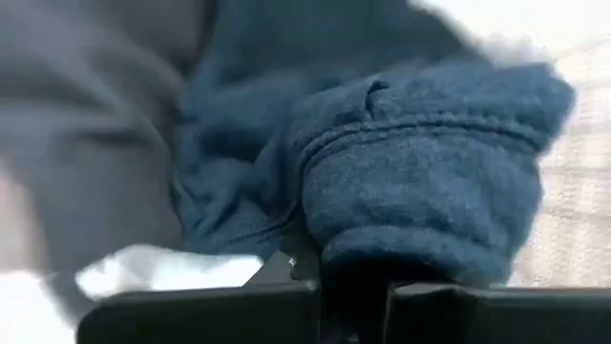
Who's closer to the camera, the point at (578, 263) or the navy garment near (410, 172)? The navy garment near (410, 172) is closest.
